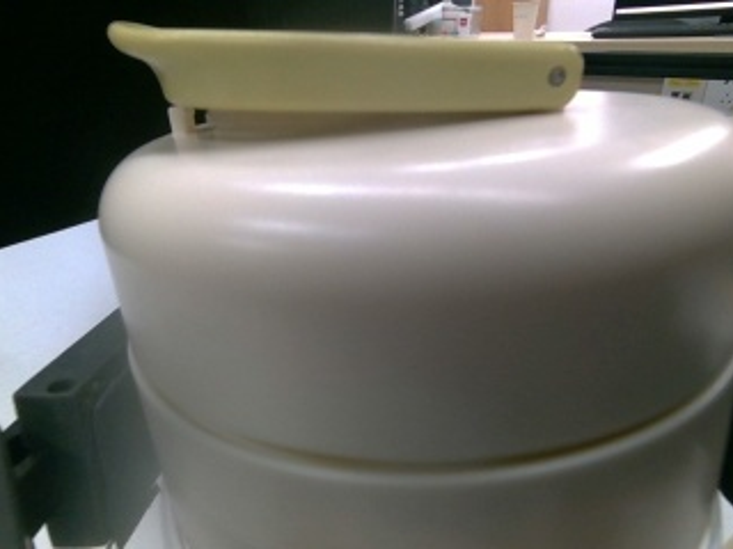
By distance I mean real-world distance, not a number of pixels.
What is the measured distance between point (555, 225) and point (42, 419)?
6.5 cm

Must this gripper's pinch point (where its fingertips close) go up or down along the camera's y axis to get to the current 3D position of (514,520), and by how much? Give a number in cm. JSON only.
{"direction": "down", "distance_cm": 1.9}

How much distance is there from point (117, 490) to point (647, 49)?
132.7 centimetres

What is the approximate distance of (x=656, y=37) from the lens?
1.26 m

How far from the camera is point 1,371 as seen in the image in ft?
0.81

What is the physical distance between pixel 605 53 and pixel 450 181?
1.31 meters

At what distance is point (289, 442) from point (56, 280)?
34.8 cm

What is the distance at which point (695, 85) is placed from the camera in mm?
1081

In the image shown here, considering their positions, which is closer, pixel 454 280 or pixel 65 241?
pixel 454 280

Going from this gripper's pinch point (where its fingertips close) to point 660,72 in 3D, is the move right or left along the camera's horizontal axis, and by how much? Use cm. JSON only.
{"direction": "right", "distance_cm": 63.4}

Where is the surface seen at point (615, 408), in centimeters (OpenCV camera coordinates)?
(2.4, 1.3, 4.8)

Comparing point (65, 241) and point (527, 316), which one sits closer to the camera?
point (527, 316)

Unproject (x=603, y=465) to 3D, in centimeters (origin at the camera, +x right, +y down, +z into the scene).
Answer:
(2.4, 1.9, 5.0)

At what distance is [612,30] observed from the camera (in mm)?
1378

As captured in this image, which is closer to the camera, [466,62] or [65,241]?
[466,62]

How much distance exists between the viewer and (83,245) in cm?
38.2

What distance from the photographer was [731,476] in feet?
0.24

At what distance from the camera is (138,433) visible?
0.07m

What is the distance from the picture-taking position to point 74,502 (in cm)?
6.7

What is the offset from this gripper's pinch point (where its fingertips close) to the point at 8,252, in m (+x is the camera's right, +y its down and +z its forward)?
(-0.282, -0.023, 0.265)

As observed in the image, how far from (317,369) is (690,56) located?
50.40 inches

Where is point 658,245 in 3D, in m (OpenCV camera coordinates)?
(0.026, -0.003, 0.043)

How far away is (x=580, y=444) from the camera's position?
0.05 metres

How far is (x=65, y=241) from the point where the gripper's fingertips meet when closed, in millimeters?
372
